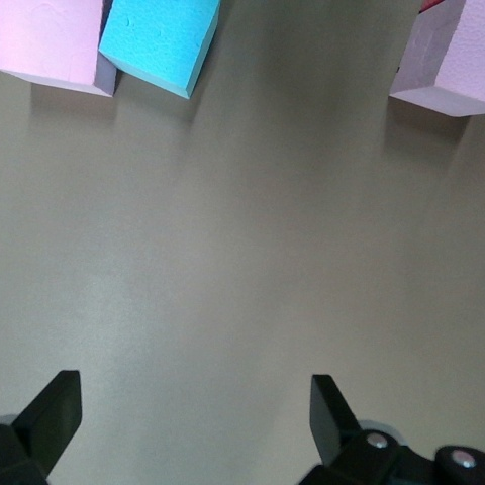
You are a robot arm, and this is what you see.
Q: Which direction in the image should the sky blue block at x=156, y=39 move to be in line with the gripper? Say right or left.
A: right
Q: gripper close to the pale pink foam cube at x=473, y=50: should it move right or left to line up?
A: right
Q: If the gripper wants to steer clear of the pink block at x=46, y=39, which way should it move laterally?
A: right
